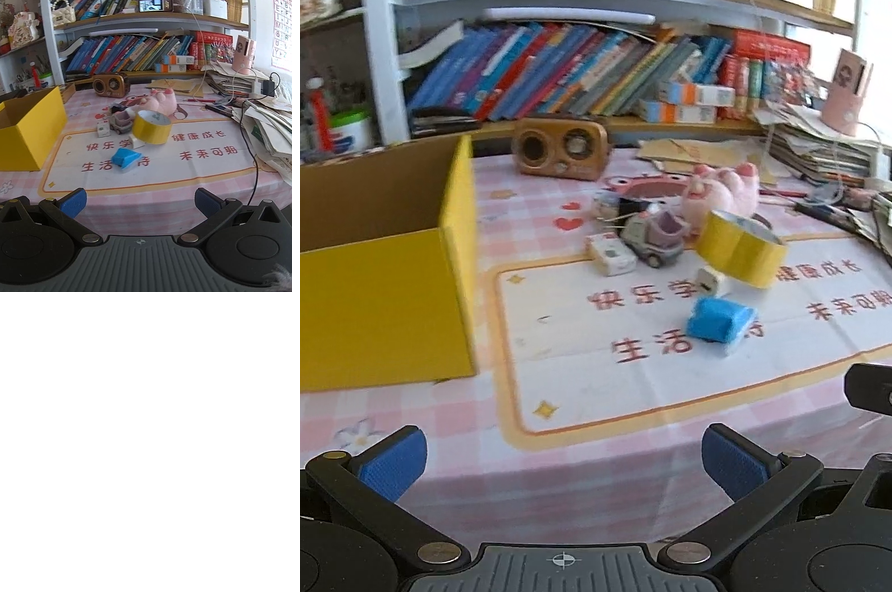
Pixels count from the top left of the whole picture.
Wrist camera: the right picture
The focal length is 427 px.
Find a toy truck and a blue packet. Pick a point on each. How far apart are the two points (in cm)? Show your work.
Toy truck: at (656, 234), depth ≈ 38.9 cm
Blue packet: at (722, 326), depth ≈ 31.1 cm
Gap in the image plane ≈ 9.2 cm
Depth gap = 38.9 − 31.1 = 7.8 cm
Distance = √(gap in the image plane² + depth gap²) = √(9.2² + 7.8²) = 12.1 cm
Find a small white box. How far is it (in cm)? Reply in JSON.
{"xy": [611, 254], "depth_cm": 39.6}
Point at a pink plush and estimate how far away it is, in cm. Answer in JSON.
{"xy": [724, 192], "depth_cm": 41.6}
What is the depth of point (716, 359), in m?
0.311
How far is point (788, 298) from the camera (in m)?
0.369
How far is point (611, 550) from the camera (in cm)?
6.1
